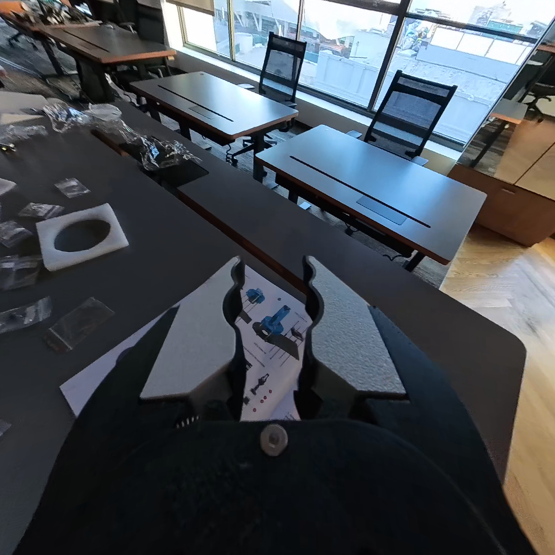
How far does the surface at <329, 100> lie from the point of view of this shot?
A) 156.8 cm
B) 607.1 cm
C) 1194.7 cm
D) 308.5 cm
D
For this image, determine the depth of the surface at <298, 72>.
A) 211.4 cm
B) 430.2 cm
A
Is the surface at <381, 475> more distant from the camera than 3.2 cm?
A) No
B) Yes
B
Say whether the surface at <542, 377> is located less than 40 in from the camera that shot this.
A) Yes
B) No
B
